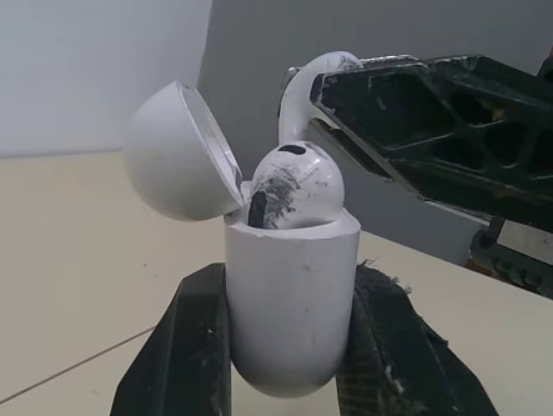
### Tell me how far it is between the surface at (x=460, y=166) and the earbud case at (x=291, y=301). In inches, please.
1.6 inches

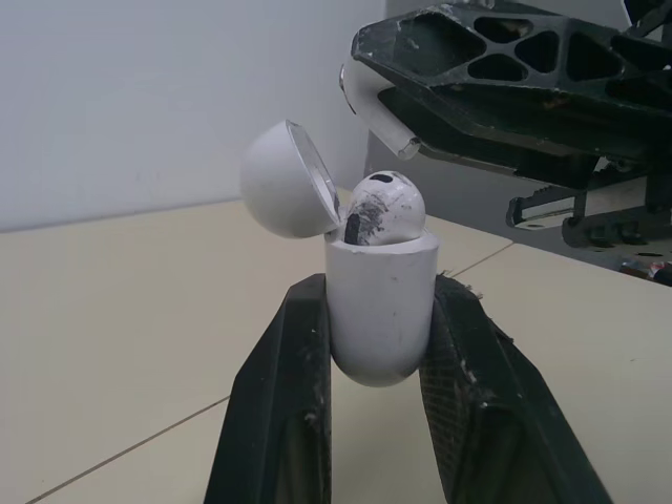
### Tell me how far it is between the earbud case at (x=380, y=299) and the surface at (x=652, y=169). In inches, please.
2.4 inches

